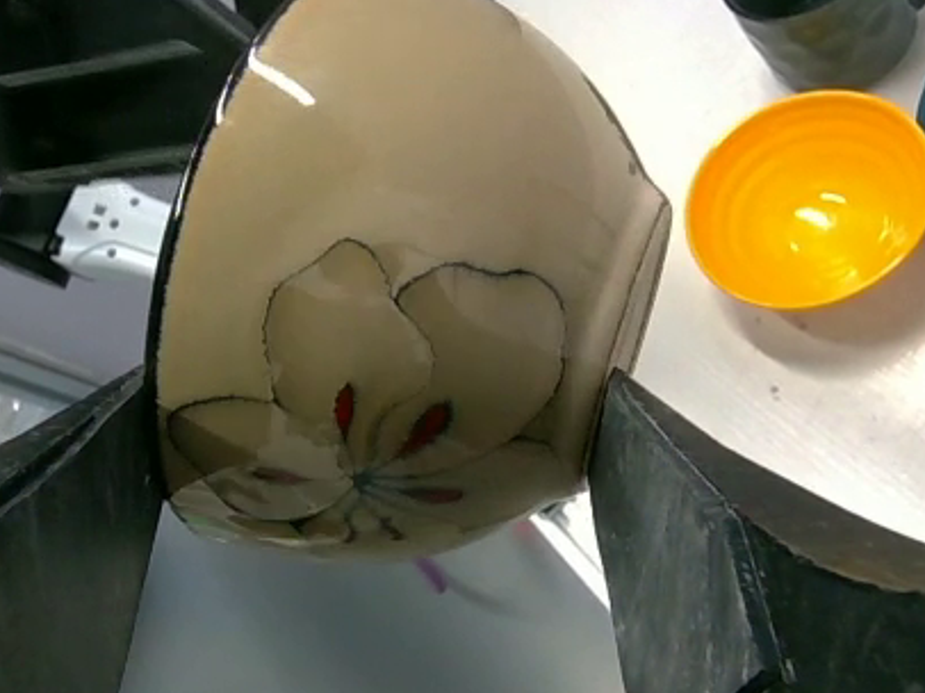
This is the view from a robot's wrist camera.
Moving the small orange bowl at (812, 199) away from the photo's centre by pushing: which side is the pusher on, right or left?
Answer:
left
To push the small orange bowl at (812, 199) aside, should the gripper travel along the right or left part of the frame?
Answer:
right
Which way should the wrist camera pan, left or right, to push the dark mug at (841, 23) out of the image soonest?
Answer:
left
